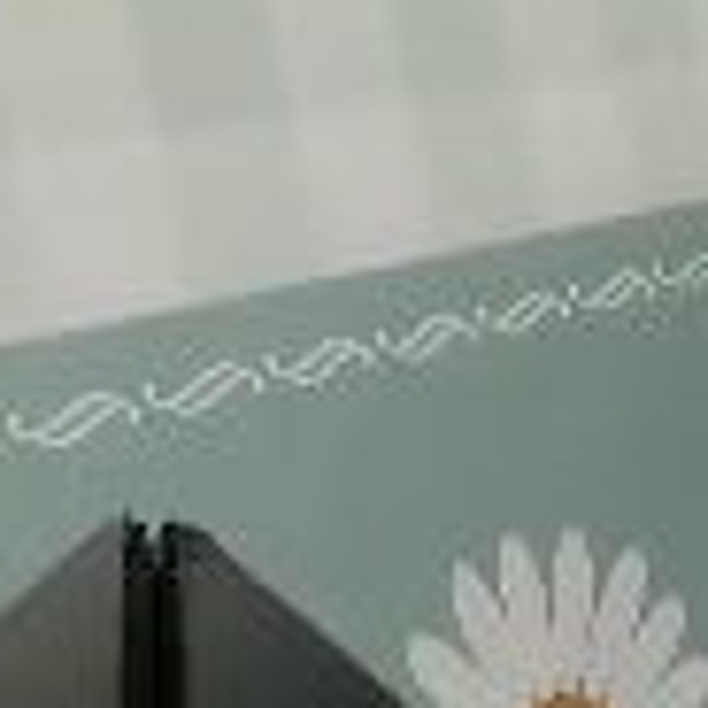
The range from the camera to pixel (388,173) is 45 cm.
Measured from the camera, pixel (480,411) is 46 cm away.
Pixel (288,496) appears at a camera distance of 42 cm.
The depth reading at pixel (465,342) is 46 cm.
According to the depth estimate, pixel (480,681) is 45 cm from the camera.
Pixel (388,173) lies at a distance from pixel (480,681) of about 12 cm.
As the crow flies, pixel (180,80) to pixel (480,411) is 11 cm.
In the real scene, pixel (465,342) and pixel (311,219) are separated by 5 cm, point to point.
